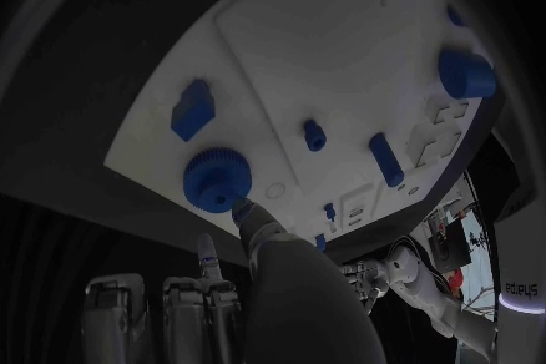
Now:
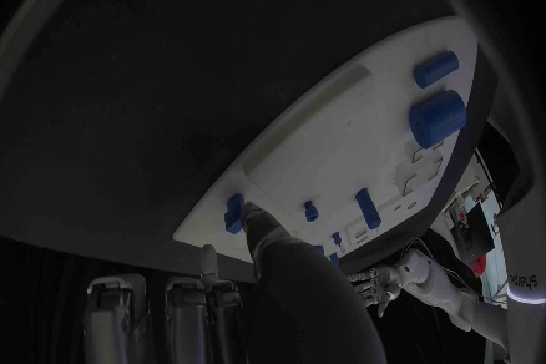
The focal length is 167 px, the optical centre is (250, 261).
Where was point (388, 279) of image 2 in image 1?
[375, 275]
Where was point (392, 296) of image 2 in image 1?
[379, 292]
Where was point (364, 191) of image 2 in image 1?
[381, 137]
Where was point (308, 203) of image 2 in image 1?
[310, 123]
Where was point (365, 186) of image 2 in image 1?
[383, 130]
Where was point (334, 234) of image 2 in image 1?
[327, 206]
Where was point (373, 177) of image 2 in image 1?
[391, 125]
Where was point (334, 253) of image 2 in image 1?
[322, 234]
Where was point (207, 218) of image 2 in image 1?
[154, 133]
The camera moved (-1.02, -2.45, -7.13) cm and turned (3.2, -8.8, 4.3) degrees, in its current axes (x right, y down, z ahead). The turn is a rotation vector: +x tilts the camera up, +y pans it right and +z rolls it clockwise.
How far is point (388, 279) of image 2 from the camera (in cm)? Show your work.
Match in image 1: (375, 275)
Lens distortion: too large to triangulate
Depth ≈ 38.1 cm
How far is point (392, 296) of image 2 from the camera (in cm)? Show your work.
Match in image 1: (379, 292)
Lens distortion: too large to triangulate
Depth ≈ 35.9 cm
